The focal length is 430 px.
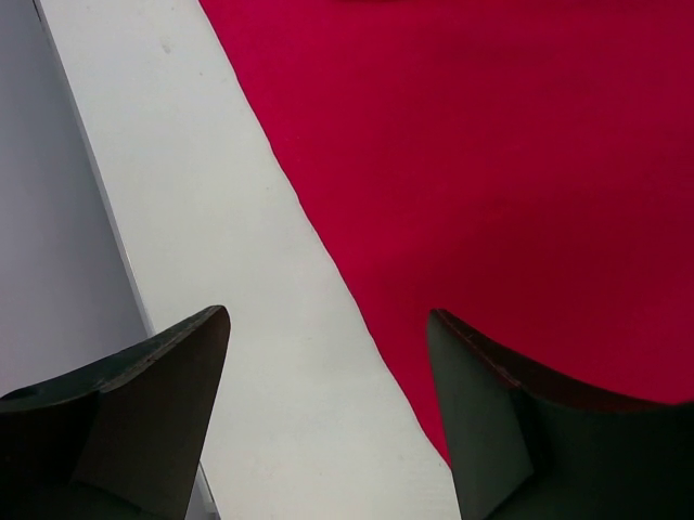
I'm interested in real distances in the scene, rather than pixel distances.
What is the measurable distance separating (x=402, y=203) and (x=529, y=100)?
8.1cm

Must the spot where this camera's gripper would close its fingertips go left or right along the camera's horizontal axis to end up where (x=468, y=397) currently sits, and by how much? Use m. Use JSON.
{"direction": "right", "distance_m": 0.037}

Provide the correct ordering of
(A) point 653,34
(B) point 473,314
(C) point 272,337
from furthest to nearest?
1. (C) point 272,337
2. (B) point 473,314
3. (A) point 653,34

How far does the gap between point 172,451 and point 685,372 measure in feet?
0.752

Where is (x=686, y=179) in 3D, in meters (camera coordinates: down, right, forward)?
(-0.039, 0.154, 0.187)

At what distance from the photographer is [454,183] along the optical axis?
22.7cm

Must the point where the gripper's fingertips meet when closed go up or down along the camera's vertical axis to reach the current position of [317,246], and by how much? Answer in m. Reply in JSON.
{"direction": "up", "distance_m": 0.030}

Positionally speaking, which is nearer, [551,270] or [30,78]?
[551,270]

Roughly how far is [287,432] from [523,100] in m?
0.260

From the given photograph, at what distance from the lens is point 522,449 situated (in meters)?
0.075

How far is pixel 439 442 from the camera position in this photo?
26.1cm

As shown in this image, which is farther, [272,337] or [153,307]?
[153,307]

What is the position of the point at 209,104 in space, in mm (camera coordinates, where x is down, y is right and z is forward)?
(-108, -88, 280)

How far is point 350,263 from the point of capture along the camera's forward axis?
0.260 meters

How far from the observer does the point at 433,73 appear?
8.69 inches

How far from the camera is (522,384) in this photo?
0.267 ft

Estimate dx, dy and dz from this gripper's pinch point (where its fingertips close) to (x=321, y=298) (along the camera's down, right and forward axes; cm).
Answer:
(0.4, -0.8, 12.5)

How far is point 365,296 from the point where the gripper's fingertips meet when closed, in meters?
0.113

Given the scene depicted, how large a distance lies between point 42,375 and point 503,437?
1.162ft

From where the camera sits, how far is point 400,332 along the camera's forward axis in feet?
0.840

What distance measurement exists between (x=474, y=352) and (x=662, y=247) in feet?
0.506

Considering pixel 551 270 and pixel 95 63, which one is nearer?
pixel 551 270

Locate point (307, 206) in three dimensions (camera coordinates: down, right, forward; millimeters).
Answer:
(-38, -22, 265)

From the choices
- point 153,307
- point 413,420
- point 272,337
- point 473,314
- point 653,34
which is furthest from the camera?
point 153,307

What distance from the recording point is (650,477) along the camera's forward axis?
0.163ft

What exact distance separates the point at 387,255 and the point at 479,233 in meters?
0.053

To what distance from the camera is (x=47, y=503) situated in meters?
0.063
